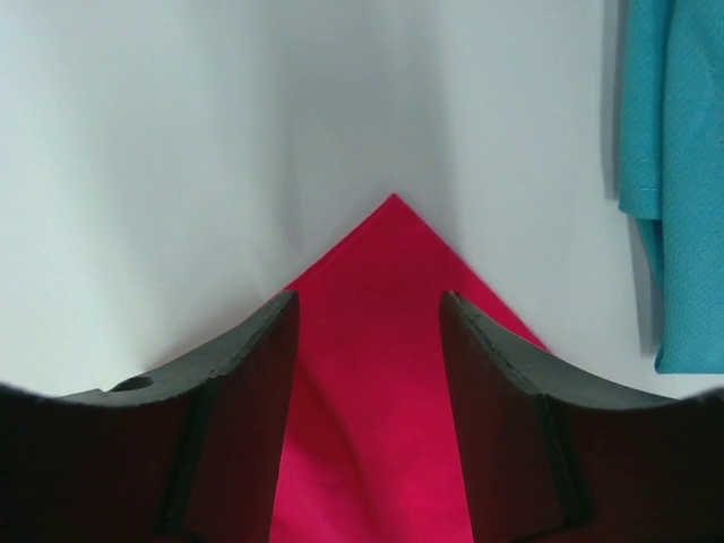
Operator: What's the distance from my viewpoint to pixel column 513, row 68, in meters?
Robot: 0.145
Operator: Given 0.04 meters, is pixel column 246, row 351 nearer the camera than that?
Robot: No.
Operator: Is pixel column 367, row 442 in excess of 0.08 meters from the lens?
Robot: Yes.
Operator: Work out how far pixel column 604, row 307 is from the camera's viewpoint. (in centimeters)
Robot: 15.5
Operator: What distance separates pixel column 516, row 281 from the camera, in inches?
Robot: 6.2
